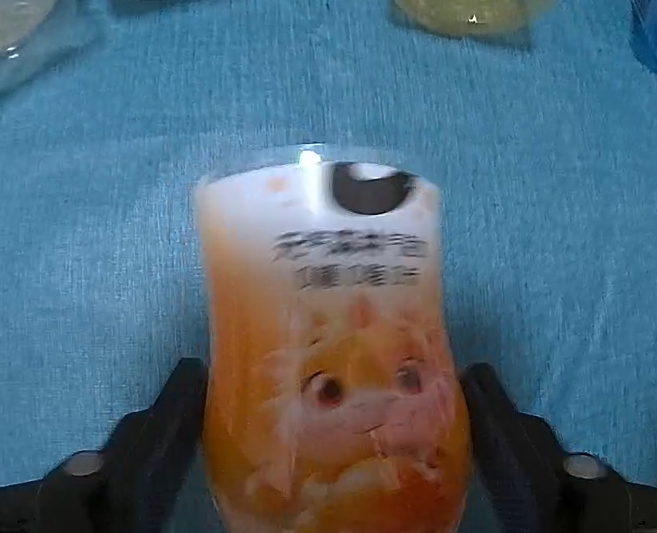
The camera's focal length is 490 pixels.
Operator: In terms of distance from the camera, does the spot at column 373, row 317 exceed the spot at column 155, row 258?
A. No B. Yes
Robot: A
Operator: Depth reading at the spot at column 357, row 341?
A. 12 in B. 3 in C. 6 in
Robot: B
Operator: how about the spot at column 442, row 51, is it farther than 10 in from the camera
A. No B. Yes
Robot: A
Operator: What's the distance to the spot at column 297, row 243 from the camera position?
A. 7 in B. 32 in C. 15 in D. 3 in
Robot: D
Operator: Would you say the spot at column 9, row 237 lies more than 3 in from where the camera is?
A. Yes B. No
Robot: A
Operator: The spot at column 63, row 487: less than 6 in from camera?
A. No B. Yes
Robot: B
